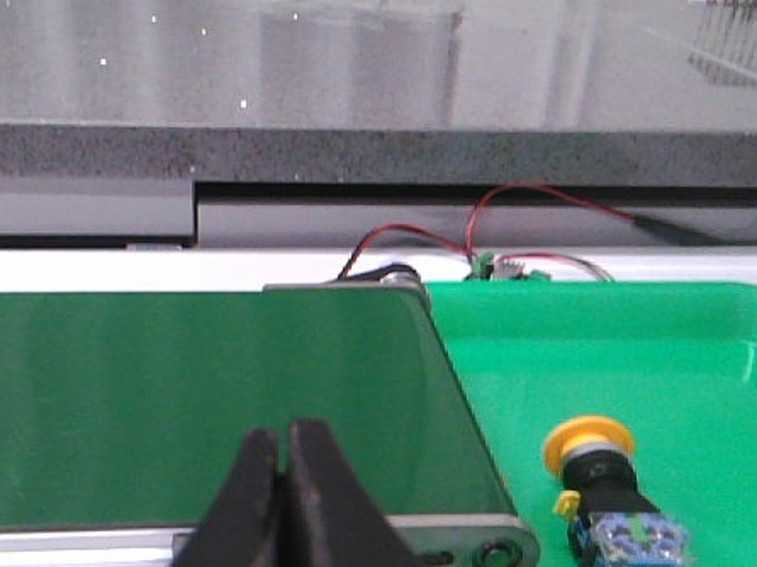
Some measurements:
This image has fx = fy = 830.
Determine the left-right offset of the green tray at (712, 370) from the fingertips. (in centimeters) 23.3 centimeters to the right
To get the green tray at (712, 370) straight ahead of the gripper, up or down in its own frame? Down
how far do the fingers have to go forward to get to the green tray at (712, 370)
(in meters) Approximately 0.316 meters
